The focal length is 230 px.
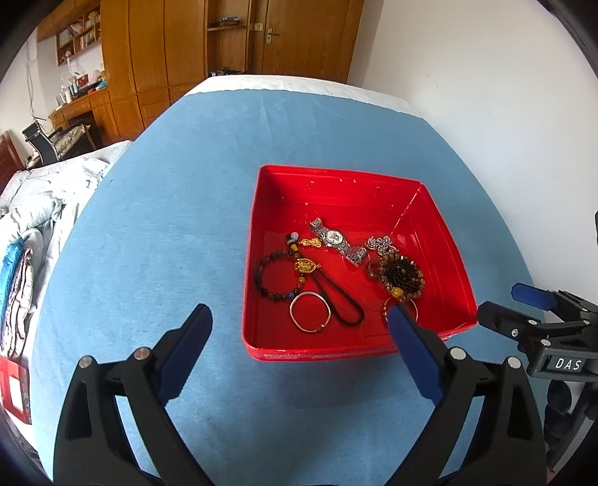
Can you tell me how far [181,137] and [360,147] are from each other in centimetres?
42.7

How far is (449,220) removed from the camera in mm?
387

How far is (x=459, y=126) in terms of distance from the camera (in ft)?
2.091

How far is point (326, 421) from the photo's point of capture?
18.3 cm

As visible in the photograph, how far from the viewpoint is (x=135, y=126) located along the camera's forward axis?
1711 millimetres

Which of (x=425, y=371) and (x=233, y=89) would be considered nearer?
(x=425, y=371)

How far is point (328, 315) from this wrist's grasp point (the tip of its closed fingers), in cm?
13.1

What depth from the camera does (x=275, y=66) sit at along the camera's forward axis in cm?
196.6

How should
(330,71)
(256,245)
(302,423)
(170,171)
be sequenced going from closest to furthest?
(302,423) < (256,245) < (170,171) < (330,71)

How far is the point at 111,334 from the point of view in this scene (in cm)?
19.5

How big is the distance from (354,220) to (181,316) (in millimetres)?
275

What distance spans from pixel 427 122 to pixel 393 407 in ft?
3.361

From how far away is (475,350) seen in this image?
0.235 metres

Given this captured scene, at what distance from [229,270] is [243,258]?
0.025 metres

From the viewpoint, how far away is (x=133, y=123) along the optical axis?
1.666m

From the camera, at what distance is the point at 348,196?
34.5 centimetres

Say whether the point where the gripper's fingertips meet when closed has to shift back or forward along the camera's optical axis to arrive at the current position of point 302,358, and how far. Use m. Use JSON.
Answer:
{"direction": "forward", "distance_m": 0.066}

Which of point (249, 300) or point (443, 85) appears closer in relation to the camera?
point (249, 300)

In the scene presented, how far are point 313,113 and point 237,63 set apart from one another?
1847 millimetres

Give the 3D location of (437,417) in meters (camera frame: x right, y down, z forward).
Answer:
(0.038, 0.047, 0.041)

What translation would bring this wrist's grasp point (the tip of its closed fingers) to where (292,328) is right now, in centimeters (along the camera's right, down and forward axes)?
(-0.8, 5.4, 11.0)

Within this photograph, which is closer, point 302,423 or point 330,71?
point 302,423

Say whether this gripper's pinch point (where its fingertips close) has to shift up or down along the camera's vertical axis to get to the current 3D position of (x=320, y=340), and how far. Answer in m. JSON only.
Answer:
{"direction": "down", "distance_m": 0.067}

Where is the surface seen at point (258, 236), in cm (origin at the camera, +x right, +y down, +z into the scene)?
(-4.9, -1.2, 26.8)

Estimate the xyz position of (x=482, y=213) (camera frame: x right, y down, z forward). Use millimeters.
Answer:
(453, -83, 435)

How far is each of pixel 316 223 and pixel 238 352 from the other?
193 millimetres

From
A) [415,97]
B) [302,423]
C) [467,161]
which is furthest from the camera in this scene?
[415,97]
